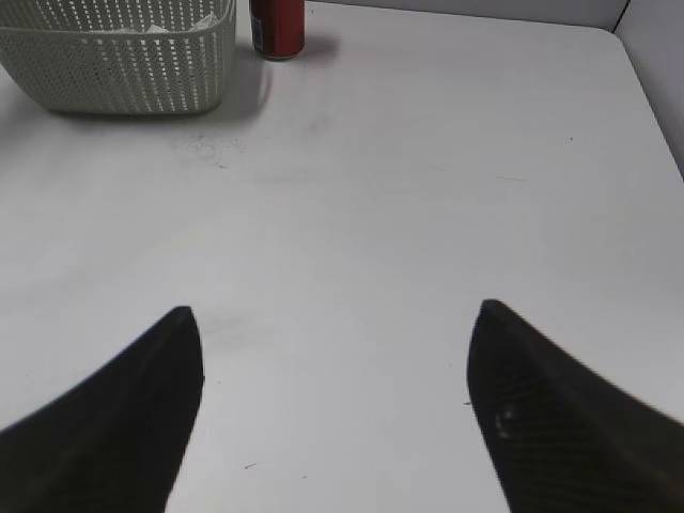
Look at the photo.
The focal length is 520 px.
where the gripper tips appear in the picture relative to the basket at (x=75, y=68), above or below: Below.
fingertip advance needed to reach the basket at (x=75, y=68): 35.1 cm.
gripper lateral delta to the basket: Left by 20.6 cm.
